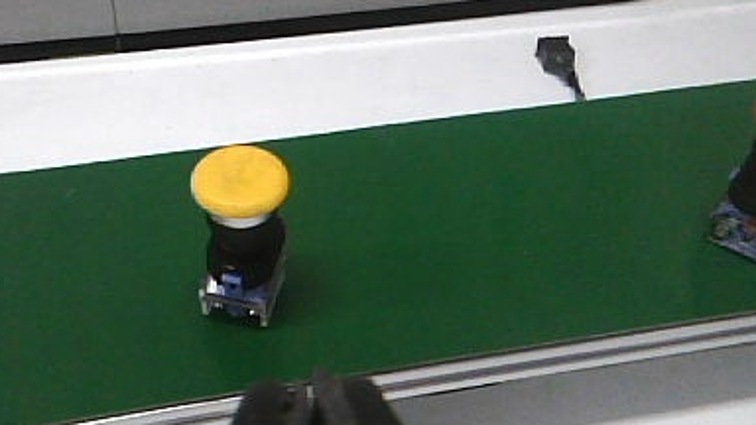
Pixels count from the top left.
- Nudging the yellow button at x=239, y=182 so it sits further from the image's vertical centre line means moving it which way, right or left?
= left
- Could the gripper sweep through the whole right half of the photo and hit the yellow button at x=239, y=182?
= no
